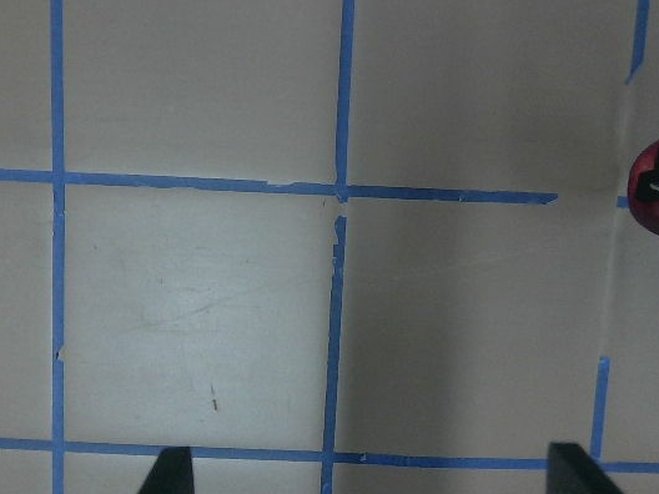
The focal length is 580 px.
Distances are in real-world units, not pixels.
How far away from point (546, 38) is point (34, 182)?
0.445m

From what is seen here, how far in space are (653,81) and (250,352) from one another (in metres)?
0.413

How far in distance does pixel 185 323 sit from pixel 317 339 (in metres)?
0.116

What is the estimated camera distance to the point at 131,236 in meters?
0.493

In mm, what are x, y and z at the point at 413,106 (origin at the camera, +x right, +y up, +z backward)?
(71, 118, -487)

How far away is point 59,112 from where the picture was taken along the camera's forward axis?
1.577 ft

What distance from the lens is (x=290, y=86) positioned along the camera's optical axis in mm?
483

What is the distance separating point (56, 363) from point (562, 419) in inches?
17.73

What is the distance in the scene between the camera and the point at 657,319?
0.512 meters

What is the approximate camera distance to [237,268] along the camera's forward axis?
49.8cm

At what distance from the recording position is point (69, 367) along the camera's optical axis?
504mm

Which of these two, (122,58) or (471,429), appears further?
(471,429)

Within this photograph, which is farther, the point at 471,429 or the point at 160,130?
the point at 471,429

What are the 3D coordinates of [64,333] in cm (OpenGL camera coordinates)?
(-23.1, -7.6, -50.1)

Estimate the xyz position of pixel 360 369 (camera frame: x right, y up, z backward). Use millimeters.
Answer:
(27, -109, -511)

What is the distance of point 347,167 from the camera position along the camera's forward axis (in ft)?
1.611

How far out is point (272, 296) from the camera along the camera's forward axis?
0.502 metres

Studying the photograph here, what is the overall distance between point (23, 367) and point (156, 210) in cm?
18.4

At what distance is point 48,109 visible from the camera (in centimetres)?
48.0

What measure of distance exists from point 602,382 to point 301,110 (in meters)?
0.356
